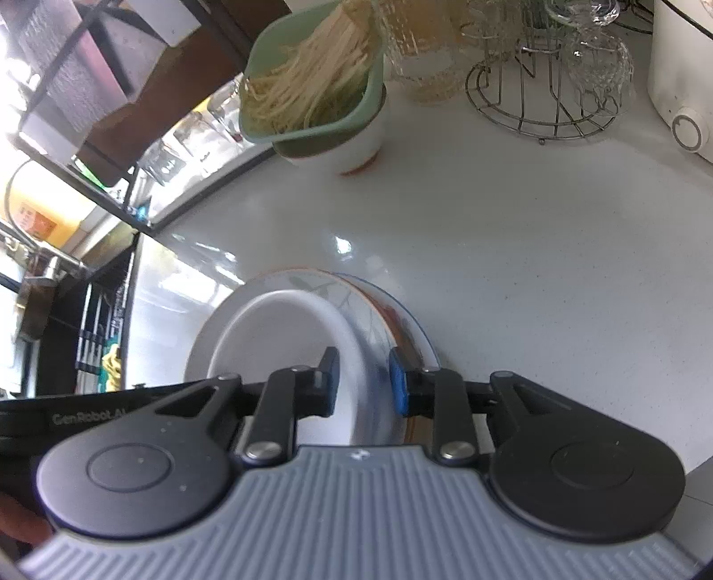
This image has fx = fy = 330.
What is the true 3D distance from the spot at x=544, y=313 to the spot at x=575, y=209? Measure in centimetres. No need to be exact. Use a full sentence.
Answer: Going straight from the spot at x=544, y=313 to the spot at x=575, y=209 covers 9 centimeters.
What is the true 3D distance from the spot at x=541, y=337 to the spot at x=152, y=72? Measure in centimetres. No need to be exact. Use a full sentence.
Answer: Going straight from the spot at x=541, y=337 to the spot at x=152, y=72 covers 44 centimeters.
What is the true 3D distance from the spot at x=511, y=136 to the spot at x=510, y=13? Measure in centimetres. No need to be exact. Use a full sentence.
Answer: Going straight from the spot at x=511, y=136 to the spot at x=510, y=13 covers 13 centimeters.
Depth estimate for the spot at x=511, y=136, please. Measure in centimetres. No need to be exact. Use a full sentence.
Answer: The estimated depth of the spot at x=511, y=136 from the camera is 26 centimeters.
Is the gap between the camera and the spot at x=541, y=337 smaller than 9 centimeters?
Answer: No.
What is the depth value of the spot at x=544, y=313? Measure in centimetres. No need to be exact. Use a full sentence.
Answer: Along the camera's viewing axis, the spot at x=544, y=313 is 20 centimeters out.
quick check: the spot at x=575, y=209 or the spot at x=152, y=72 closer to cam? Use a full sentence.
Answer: Comparing the spot at x=575, y=209 with the spot at x=152, y=72, the nearer to the camera is the spot at x=575, y=209.
